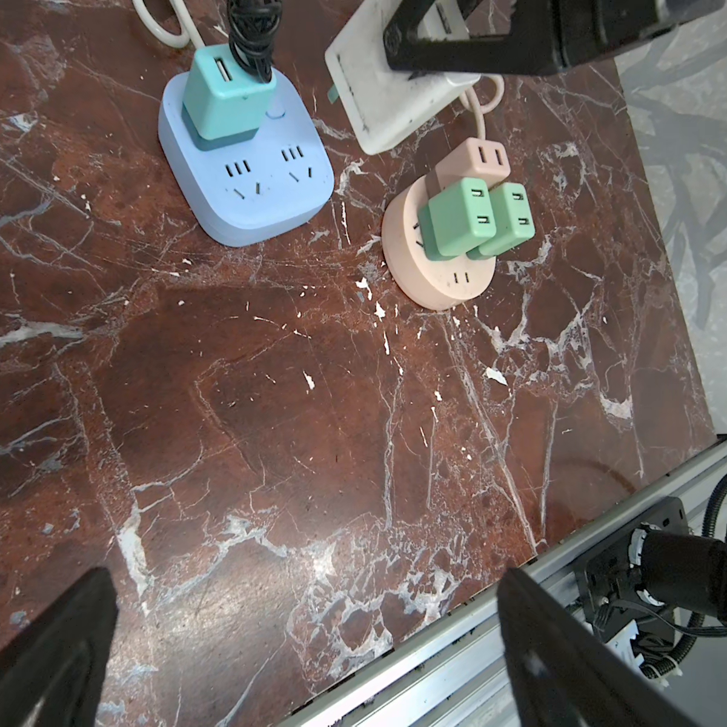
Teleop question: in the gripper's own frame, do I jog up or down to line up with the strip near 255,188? up
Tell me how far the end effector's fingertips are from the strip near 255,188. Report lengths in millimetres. 223
